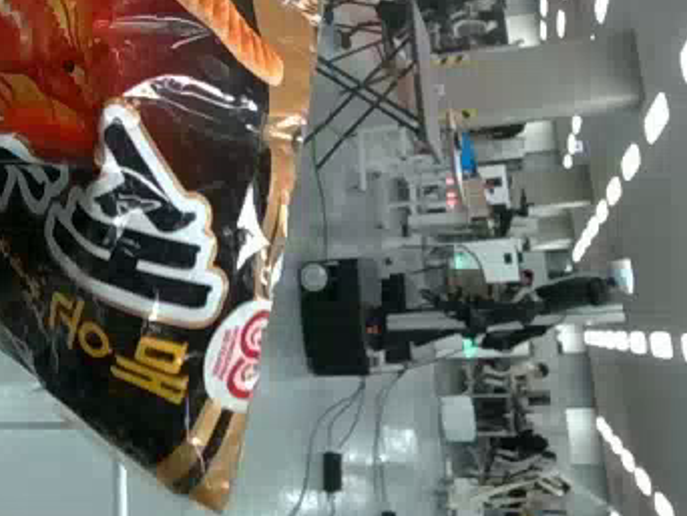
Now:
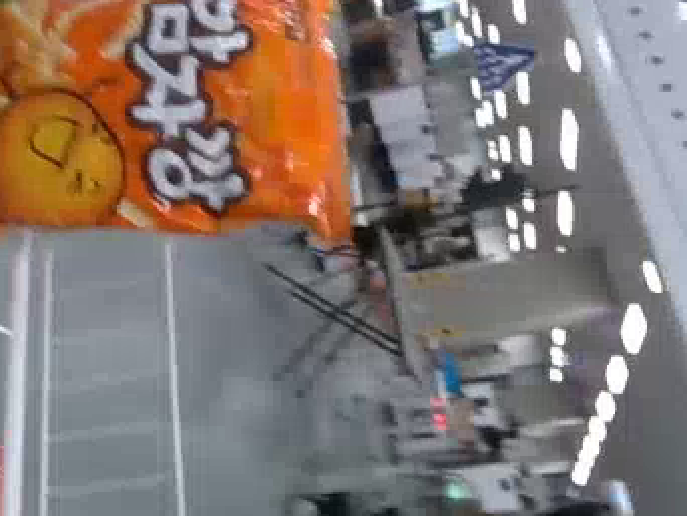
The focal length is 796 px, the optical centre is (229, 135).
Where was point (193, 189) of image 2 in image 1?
out of view
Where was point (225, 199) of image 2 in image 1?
out of view
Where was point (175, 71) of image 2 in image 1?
out of view
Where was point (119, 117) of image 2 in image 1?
out of view
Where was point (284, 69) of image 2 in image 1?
out of view
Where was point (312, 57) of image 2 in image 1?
out of view
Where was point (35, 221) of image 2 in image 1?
out of view
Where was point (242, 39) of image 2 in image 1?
out of view
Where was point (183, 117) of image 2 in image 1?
out of view
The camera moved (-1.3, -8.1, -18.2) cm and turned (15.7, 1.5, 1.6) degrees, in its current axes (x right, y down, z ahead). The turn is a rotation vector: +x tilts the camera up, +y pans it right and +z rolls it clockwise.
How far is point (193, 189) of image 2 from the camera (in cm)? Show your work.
In image 1: out of view, so can't triangulate
Depth ≈ 41.2 cm
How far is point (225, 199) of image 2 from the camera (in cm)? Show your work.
In image 1: out of view, so can't triangulate
Depth ≈ 41.2 cm
